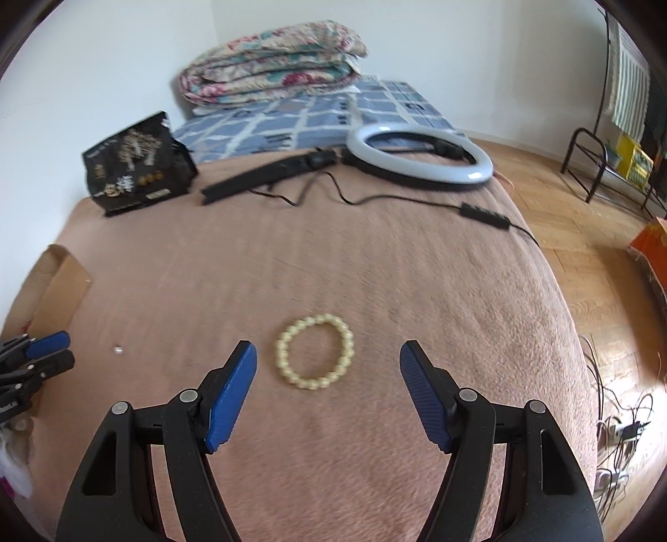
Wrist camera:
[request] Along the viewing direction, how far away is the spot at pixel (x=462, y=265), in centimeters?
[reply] Depth: 23.1 centimeters.
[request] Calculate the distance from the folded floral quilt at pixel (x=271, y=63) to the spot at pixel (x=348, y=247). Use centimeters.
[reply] roughly 91.9 centimeters
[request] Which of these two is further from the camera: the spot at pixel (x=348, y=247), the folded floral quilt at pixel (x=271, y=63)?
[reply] That would be the folded floral quilt at pixel (x=271, y=63).
